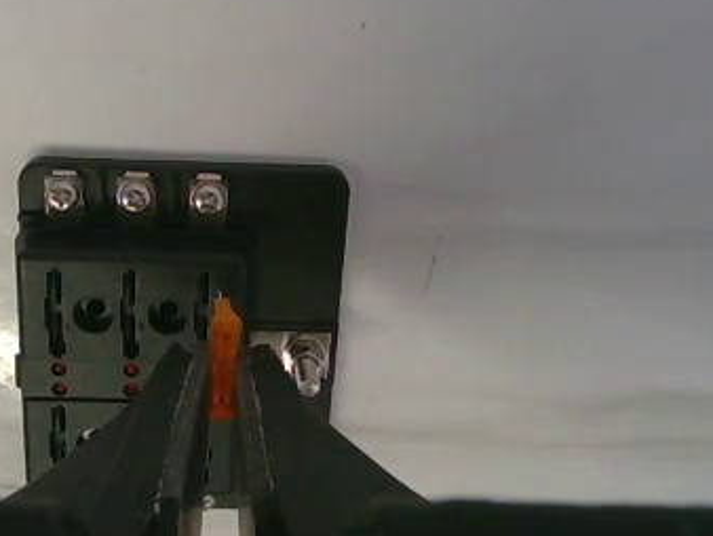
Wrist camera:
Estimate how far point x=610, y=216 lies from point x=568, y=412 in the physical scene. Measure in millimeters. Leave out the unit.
50
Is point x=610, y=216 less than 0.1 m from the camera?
nope
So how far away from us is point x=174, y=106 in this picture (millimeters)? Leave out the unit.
171
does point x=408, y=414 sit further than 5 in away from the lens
yep
